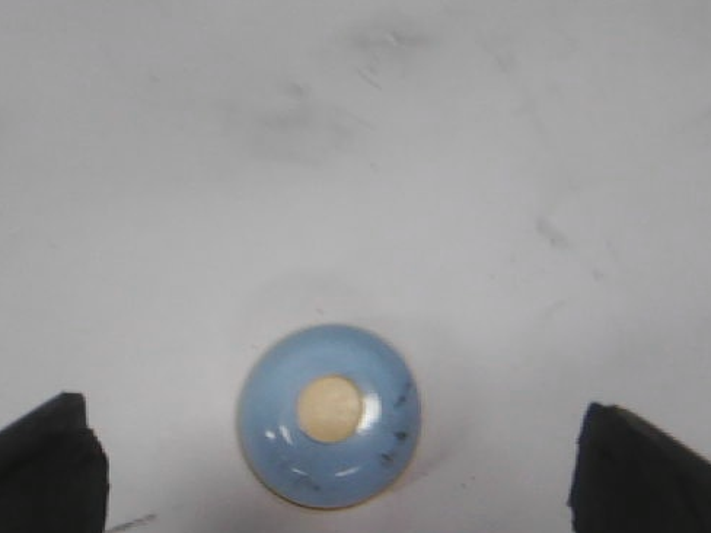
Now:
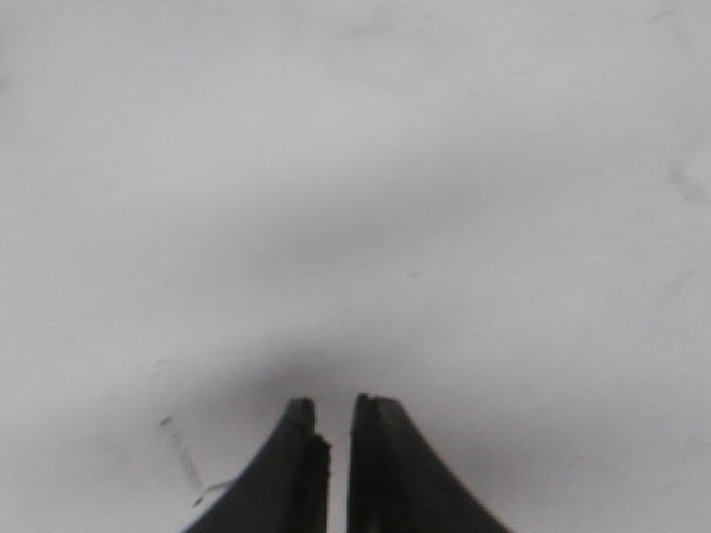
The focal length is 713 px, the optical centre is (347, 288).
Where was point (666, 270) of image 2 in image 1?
[542, 301]
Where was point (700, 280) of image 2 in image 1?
[571, 309]
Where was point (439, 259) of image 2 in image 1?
[348, 296]
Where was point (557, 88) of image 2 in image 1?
[438, 160]
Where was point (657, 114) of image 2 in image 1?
[520, 179]
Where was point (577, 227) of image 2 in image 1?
[464, 268]
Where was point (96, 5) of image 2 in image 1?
[63, 103]
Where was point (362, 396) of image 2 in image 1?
moved
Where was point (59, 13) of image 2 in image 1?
[31, 110]
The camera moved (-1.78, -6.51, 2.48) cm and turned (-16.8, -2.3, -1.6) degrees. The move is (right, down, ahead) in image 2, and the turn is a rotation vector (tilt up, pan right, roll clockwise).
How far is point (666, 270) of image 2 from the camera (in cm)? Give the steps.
Match in image 1: (542, 301)
Lens distortion: small
With the camera's turn undone = (542, 301) rotated by (16.8, 2.3, 1.6) degrees = (584, 92)
Parallax in y = 92 − 270 = -178 px
Pixels from centre = 92 − 288 = -196 px
Depth = (focal length × move down − pixels from centre × move ahead) / parallax = (713 × (-6.51) − (-196) × 2.48) / (-178) = (-4641.63 − (-486.08)) / (-178) = -4155.55 / (-178) = 23.3 cm
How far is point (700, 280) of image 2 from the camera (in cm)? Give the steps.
Match in image 1: (571, 309)
Lens distortion: small
With the camera's turn undone = (571, 309) rotated by (16.8, 2.3, 1.6) degrees = (614, 101)
Parallax in y = 101 − 280 = -179 px
Pixels from centre = 101 − 288 = -187 px
Depth = (focal length × move down − pixels from centre × move ahead) / parallax = (713 × (-6.51) − (-187) × 2.48) / (-179) = (-4641.63 − (-463.76)) / (-179) = -4177.87 / (-179) = 23.3 cm
